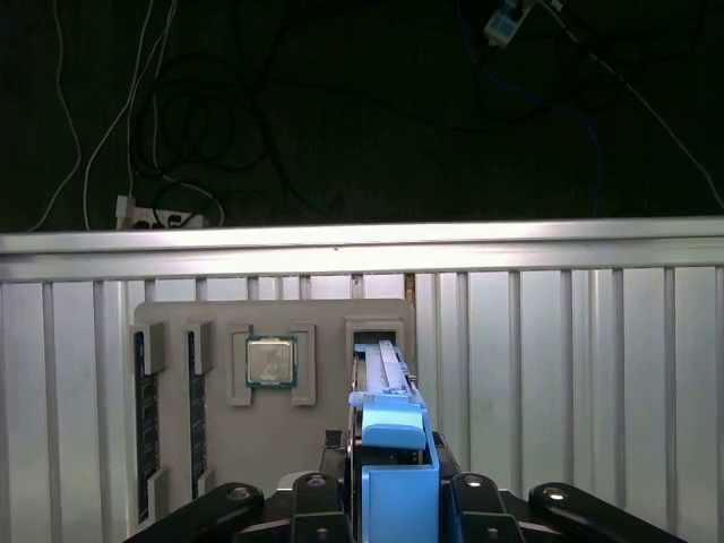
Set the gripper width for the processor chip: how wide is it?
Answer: 34 mm
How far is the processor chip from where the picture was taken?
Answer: 321 mm
